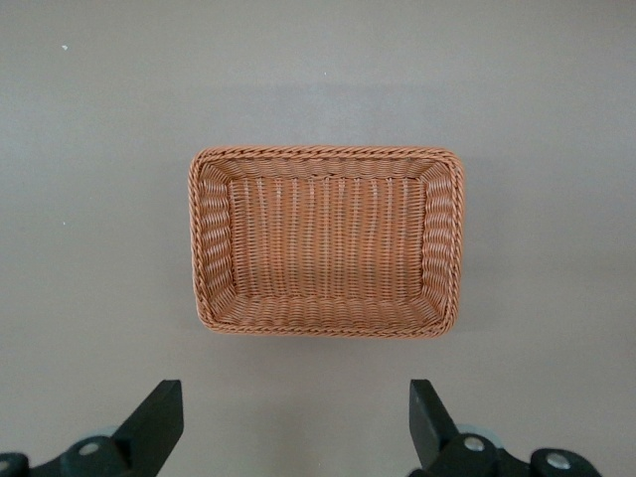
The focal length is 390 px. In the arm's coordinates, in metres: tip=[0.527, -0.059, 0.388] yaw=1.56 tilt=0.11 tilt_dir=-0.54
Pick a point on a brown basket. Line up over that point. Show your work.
Brown basket: at (332, 240)
Where the gripper would land: (329, 235)
Offset right in the picture ≈ 0.004 m
Offset up in the picture ≈ -0.008 m
Picture right, in the arm's axes = (cos(yaw), sin(yaw)) = (cos(1.56), sin(1.56)) = (0.011, 1.000)
Picture up, in the arm's axes = (-sin(yaw), cos(yaw)) = (-1.000, 0.011)
Move = offset right * picture right + offset up * picture up = 0.004 * (0.011, 1.000) + (-0.008) * (-1.000, 0.011) = (0.008, 0.004) m
New position = tip + move = (0.527, -0.059) + (0.008, 0.004) = (0.535, -0.055) m
Distance to move = sqrt(0.008^2 + 0.004^2) = 0.009 m
Lined up already (within 0.02 m)? 0.009 < 0.02, so yes
